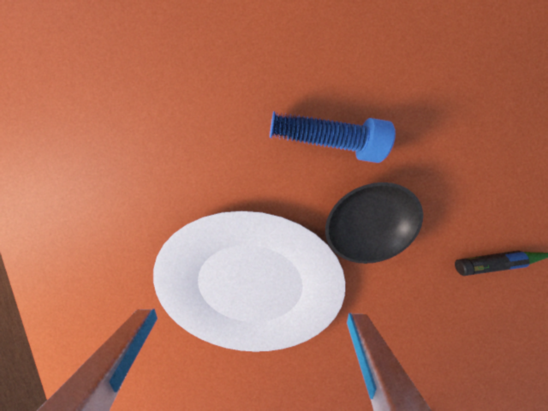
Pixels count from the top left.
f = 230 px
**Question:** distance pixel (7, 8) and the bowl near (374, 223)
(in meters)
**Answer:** Roughly 0.326 m in a straight line.

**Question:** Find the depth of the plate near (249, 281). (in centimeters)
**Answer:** Around 26.0 cm.

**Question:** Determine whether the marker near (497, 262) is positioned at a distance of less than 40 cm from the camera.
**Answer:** yes

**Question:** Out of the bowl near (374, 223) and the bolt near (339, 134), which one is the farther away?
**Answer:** The bowl is farther.

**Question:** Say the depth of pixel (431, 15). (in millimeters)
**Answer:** It's roughly 152 mm from the lens.

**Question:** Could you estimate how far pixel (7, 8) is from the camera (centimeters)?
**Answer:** I'd estimate 15.7 cm.

